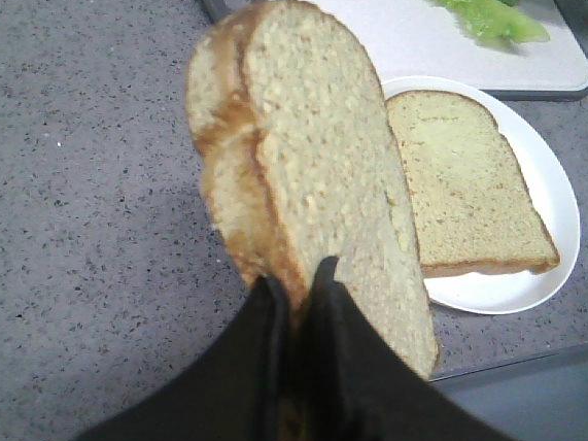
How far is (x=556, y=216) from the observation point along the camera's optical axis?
0.360 meters

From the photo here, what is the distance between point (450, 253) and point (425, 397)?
0.240 meters

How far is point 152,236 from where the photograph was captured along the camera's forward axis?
0.292m

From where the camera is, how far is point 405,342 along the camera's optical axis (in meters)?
0.166

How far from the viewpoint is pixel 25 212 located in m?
0.280

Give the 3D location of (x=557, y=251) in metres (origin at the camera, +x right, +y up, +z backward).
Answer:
(0.173, -0.021, -0.332)

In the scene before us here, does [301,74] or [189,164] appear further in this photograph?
[189,164]

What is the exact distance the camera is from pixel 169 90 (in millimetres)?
340

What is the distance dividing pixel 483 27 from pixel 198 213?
30.4 centimetres

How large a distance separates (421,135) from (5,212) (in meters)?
0.252

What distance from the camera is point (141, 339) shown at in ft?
0.875

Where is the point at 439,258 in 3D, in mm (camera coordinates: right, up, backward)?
(86, -22, -298)

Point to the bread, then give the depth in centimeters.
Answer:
[314,182], 13.0 centimeters

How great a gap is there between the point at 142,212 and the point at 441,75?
263mm

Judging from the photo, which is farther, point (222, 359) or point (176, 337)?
point (176, 337)

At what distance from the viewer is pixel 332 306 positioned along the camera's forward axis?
0.338 ft

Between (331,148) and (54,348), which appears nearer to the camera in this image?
(331,148)

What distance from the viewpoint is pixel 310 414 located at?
0.341ft
